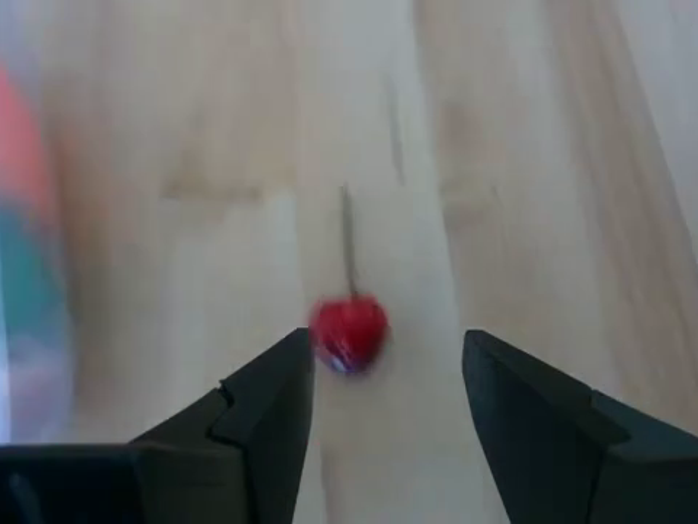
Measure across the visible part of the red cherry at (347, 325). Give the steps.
Physical size ≈ 1.9 cm
Endpoints: (343, 301), (357, 371)
Size in pixels = √((357 - 343)² + (371 - 301)²) = 71 px
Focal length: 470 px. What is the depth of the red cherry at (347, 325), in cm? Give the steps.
Distance = focal length · physical size / size in pixels = 470 · 1.9 / 71 = 12.6 cm
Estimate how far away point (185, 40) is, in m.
0.166
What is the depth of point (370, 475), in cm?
13.4
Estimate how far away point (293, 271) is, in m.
0.147
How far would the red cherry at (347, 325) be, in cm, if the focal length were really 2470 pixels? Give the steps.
Distance = focal length · physical size / size in pixels = 2470 · 1.9 / 71 = 66.1 cm
